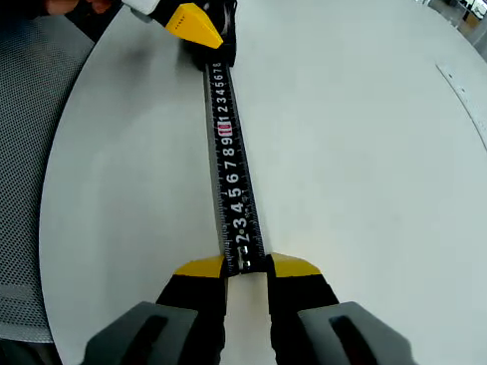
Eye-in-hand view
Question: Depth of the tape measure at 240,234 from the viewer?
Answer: About 0.119 metres.

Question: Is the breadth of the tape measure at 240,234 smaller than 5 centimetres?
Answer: Yep.

